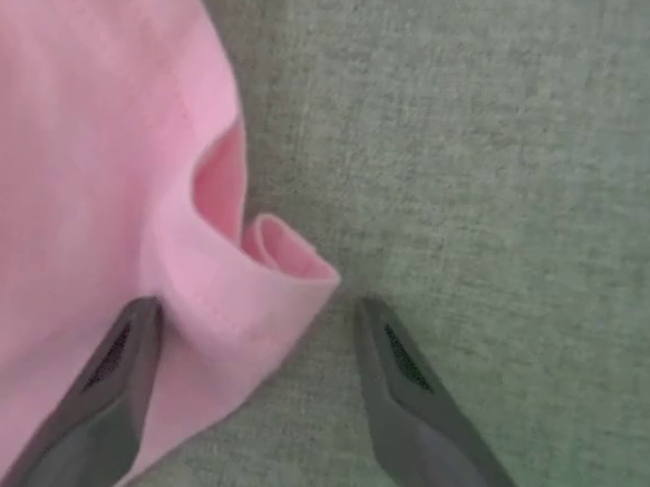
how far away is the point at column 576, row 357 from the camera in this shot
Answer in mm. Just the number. 83
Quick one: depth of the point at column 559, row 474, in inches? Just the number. 3.3
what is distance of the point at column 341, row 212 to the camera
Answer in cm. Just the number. 9.1
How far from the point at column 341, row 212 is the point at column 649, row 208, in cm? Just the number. 4.4
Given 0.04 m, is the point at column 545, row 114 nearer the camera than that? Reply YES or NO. NO
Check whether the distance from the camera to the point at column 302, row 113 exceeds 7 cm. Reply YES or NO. YES
